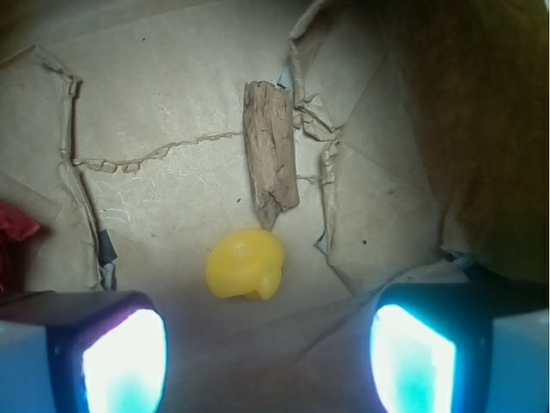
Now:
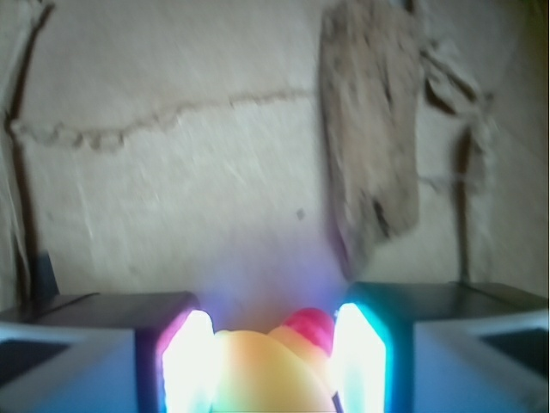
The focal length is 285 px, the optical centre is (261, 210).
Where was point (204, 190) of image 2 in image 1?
[187, 191]
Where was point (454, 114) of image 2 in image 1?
[319, 140]
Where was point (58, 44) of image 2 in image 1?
[92, 109]
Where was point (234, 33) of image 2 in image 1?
[196, 101]
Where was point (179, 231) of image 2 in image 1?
[175, 213]
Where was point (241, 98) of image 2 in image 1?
[202, 139]
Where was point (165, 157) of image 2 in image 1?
[164, 174]
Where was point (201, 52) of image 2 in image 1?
[178, 113]
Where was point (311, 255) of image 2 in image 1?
[244, 220]
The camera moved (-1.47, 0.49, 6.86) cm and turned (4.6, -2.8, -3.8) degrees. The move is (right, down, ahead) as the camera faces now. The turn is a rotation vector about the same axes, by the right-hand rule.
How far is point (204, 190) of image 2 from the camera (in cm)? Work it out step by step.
In image 1: (187, 191)
Lens distortion: small
Without the rotation = (187, 191) rotated by (-4.6, 2.8, 3.8) degrees = (203, 210)
Disparity in y = 210 − 190 = 20 px
Pixels from centre = 210 − 210 = 0 px
Depth = (focal length × move down − pixels from centre × move ahead) ÷ disparity = (285 × 0.49 − 0 × 6.86) ÷ 20 = (139.65 − 0) ÷ 20 = 139.65 ÷ 20 = 7.0 cm
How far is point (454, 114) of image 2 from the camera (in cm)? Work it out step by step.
In image 1: (319, 140)
Lens distortion: too large to triangulate
Estimated depth ≈ 7.4 cm
